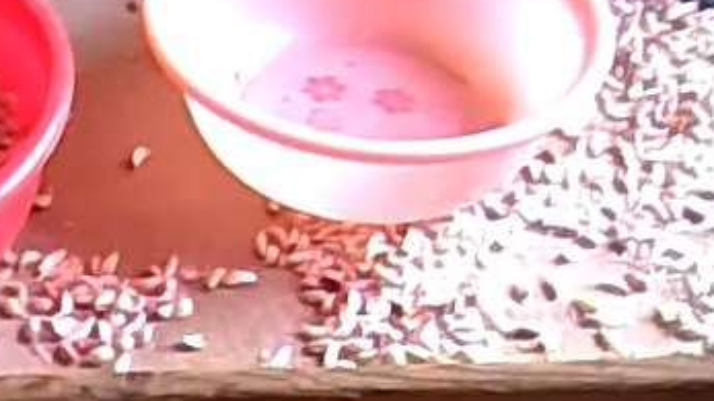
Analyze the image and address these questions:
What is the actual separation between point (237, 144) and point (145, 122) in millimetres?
141

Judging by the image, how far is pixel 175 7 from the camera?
41.11 inches

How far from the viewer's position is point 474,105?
3.614 feet

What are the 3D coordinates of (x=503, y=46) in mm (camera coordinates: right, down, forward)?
(125, -132, 1077)

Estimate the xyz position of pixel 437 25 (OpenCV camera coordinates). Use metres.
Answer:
(0.069, -0.152, 1.085)

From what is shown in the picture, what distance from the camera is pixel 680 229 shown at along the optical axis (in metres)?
1.005

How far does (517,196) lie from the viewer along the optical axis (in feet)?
3.337

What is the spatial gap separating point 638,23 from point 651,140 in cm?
15.5

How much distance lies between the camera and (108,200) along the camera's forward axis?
1.003 meters

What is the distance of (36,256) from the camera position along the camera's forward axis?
935mm

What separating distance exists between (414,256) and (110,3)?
1.514 ft

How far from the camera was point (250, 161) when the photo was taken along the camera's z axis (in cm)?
94.3

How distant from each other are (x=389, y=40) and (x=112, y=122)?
0.255 metres

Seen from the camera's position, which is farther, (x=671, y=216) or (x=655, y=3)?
(x=655, y=3)

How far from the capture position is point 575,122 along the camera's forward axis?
1.085 m

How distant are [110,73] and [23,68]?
4.65 inches

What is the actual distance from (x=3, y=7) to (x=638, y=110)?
543 mm

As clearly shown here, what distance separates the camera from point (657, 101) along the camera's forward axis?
1095 millimetres

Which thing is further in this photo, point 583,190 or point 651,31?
point 651,31

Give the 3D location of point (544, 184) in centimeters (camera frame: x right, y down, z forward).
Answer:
(15.2, -1.3, 102.4)

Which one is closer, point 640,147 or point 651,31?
point 640,147
